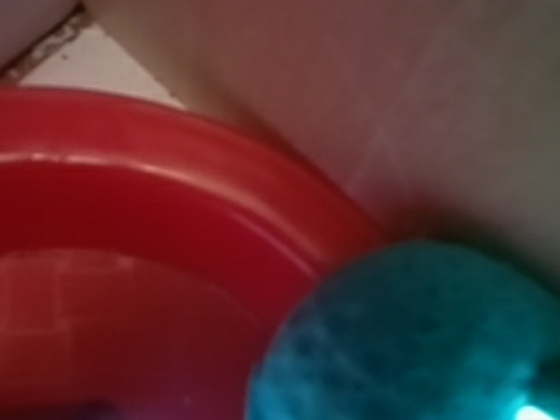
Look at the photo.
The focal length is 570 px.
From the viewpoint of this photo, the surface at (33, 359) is 110 mm away.
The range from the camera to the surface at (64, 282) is 114 mm.
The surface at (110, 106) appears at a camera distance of 98 mm.
